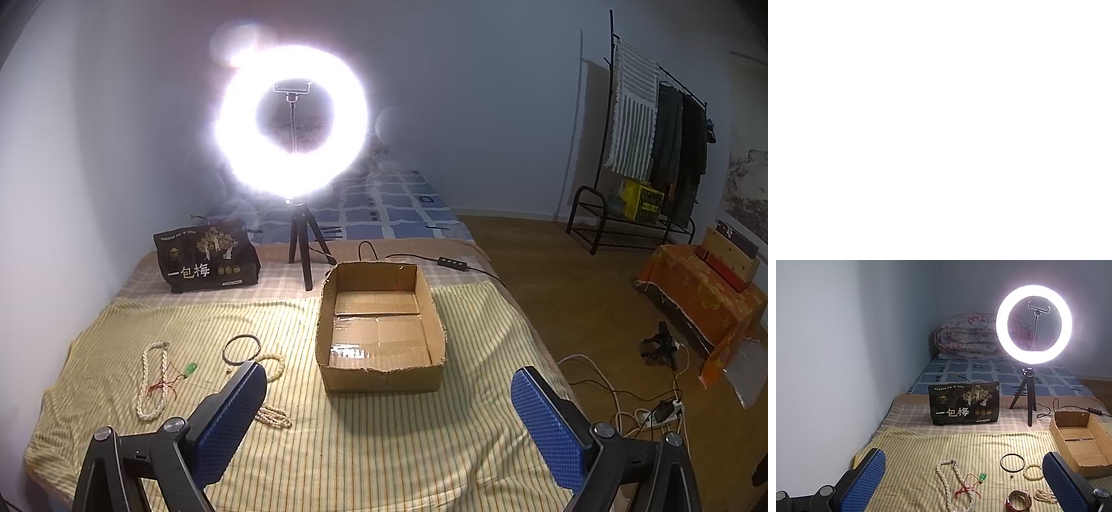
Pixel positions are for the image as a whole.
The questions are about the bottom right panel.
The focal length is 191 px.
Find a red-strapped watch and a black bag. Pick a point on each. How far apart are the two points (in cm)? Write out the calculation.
Red-strapped watch: at (1018, 502), depth: about 38.2 cm
Black bag: at (964, 407), depth: about 64.5 cm
Offset in the image plane: about 24.5 cm
Depth offset = 64.5 - 38.2 = 26.3 cm
Total distance = sqrt(offset in the image plane^2 + depth offset^2) = sqrt(24.5^2 + 26.3^2) = 35.9 cm
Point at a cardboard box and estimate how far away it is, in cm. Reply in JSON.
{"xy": [1084, 446], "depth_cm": 51.6}
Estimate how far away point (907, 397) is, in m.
0.824
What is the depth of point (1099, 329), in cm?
160.5
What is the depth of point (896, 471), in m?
0.464
